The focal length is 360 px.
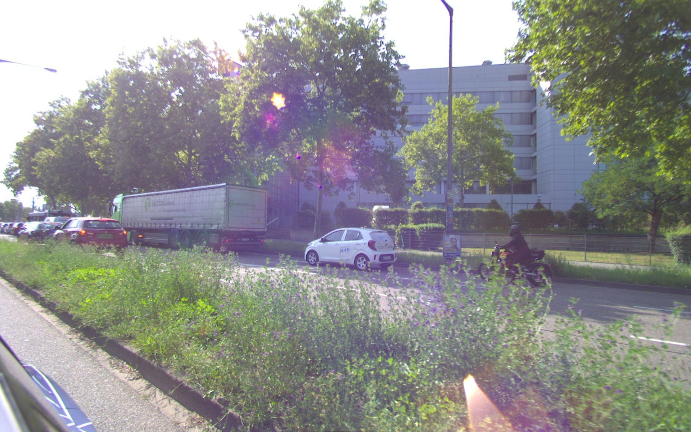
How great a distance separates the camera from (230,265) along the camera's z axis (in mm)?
13309

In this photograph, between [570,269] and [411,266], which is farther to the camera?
[411,266]

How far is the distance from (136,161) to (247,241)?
57.9ft

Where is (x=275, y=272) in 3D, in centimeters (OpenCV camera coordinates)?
(-202, 177, 1131)

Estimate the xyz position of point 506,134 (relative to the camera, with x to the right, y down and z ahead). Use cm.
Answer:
(1698, -794, 3671)

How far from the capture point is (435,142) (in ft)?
118

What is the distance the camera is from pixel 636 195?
68.9ft

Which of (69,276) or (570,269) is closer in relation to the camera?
(69,276)

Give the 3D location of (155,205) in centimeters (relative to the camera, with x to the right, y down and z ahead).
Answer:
(-1163, -55, 2262)

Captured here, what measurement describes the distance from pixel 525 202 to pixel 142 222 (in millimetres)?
50651

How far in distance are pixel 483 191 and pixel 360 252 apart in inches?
2160

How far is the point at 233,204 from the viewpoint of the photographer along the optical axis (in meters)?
18.0

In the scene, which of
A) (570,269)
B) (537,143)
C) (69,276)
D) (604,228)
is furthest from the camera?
(537,143)

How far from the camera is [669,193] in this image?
21572mm

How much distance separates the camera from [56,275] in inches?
322

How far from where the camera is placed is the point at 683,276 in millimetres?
10112

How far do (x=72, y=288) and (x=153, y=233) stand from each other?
18.8 metres

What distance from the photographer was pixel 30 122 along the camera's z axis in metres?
44.4

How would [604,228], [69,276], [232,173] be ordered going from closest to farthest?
[69,276], [232,173], [604,228]

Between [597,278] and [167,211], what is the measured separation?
21.1 meters

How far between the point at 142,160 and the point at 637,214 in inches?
1490

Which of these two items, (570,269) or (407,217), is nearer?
(570,269)

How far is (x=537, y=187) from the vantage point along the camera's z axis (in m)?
57.4
